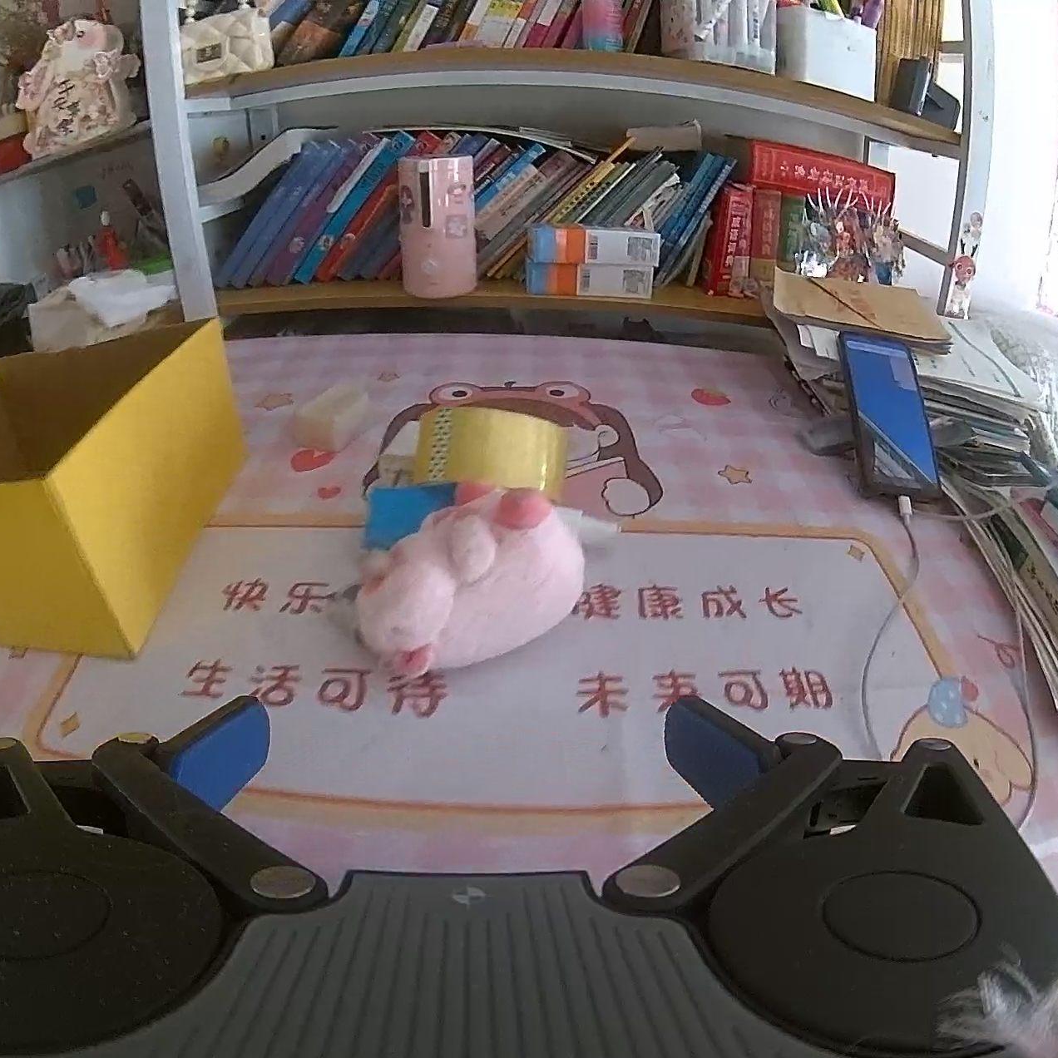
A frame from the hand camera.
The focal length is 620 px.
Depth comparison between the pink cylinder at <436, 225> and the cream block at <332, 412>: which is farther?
the pink cylinder
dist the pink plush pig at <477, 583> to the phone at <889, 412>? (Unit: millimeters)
about 395 mm
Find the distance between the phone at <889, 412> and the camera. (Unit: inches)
about 16.3 in
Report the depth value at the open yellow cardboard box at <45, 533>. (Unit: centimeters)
about 25.0 cm
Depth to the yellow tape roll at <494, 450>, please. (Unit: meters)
about 0.331 m
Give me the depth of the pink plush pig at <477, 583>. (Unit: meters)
about 0.270 m
